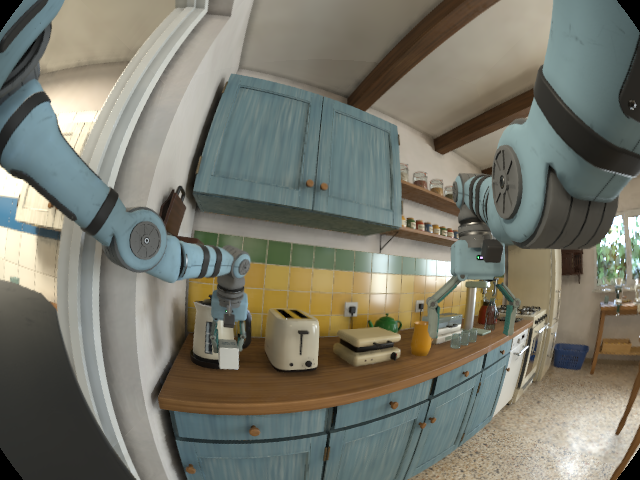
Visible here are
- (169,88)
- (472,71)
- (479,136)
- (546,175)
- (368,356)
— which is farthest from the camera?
(479,136)

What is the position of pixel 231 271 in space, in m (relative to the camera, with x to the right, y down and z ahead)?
(-0.178, 0.063, 0.436)

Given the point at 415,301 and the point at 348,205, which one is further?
the point at 415,301

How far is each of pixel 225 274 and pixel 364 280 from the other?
989 mm

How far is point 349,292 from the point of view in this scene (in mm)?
1274

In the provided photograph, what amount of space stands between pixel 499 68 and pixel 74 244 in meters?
1.973

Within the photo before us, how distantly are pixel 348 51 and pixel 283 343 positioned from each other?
1492 millimetres

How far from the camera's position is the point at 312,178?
89.6 centimetres

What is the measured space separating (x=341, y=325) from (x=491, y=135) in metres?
1.990

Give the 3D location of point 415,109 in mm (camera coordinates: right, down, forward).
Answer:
(722, -987, 1442)

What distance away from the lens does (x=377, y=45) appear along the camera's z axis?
93.7 centimetres

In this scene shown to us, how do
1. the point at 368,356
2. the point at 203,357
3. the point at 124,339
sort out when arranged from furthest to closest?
the point at 368,356
the point at 203,357
the point at 124,339

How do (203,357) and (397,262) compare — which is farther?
(397,262)

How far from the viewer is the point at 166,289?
0.611 m

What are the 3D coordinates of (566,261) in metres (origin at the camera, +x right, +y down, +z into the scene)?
(3.328, 0.290, 1.803)

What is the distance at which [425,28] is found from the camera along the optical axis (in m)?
0.678

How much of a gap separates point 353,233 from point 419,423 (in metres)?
1.043

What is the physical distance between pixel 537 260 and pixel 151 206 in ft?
10.298

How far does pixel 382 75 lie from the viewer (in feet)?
3.436

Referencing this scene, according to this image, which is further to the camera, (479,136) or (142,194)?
(479,136)

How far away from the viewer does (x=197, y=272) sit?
1.148 ft

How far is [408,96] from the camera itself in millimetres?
1320

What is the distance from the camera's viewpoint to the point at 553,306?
57.83 inches
